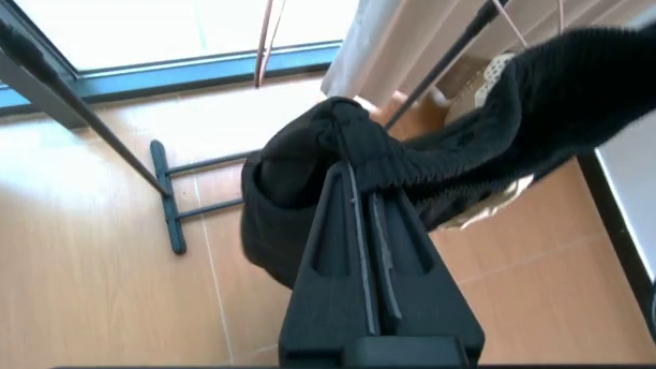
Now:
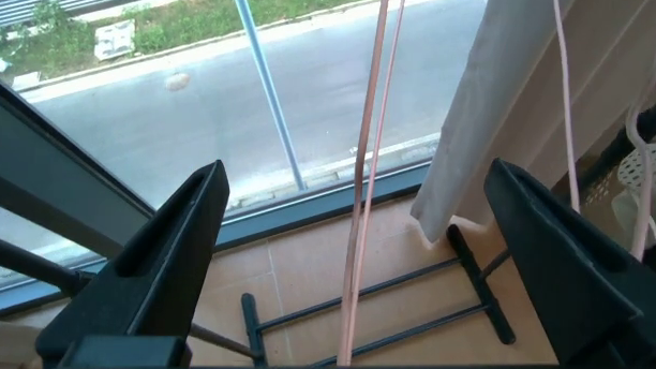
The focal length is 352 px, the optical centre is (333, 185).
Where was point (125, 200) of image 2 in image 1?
[11, 13]
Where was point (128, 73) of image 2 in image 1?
out of view
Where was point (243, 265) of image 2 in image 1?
[152, 115]
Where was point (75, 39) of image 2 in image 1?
out of view
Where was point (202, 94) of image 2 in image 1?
out of view
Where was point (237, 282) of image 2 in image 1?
[145, 130]
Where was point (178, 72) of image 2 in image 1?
out of view
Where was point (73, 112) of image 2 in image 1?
out of view
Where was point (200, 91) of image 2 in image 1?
out of view
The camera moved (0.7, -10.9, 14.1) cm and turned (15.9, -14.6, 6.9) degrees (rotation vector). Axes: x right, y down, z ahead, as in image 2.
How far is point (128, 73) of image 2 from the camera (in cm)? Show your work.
Match in image 1: out of view, so can't triangulate
Depth ≈ 70.8 cm
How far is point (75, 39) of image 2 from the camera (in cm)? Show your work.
Match in image 1: out of view, so can't triangulate
Depth ≈ 62.2 cm
